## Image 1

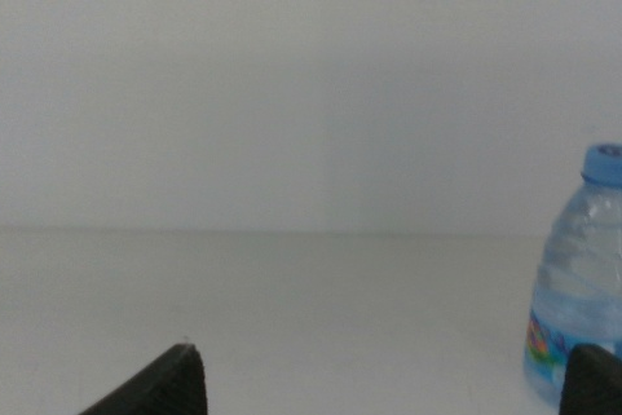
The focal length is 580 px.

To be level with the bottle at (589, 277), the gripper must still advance 8.1 in.
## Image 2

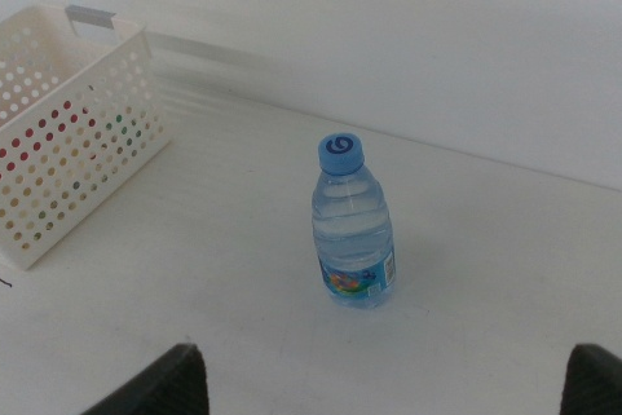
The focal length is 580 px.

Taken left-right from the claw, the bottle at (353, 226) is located 0.3 in left.
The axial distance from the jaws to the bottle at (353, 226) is 12.1 in.
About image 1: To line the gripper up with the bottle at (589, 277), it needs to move 5.0 in right.
